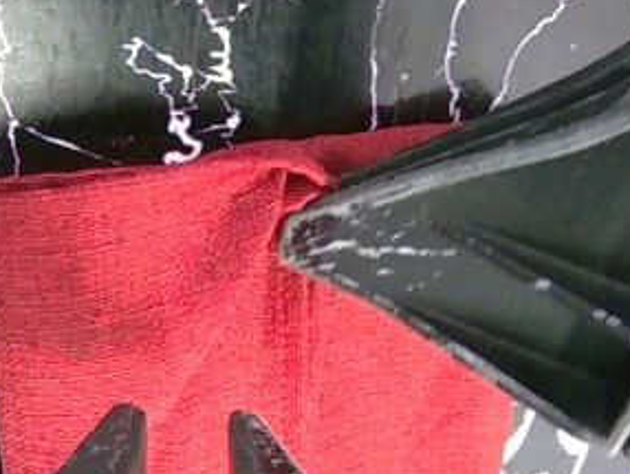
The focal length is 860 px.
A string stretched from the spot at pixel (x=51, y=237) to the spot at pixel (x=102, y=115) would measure 3.2cm.
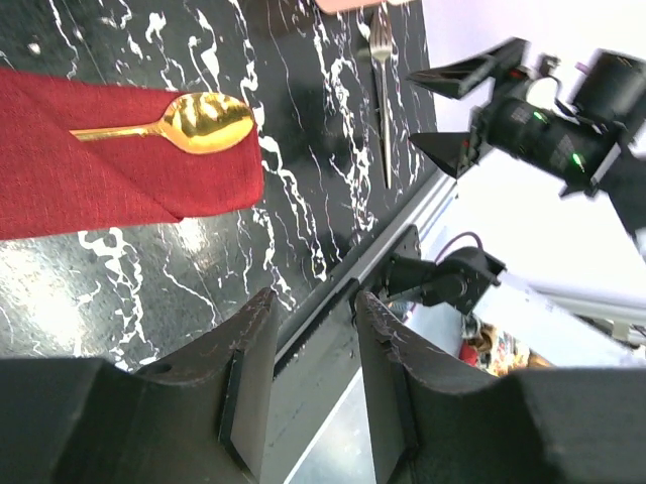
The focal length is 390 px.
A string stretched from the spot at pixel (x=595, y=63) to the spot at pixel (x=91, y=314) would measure 46.7cm.
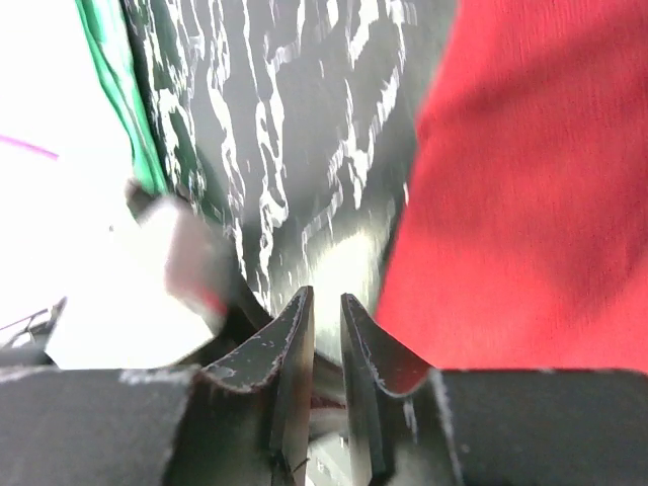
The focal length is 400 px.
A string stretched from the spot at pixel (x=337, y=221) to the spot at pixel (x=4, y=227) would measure 61.0cm.
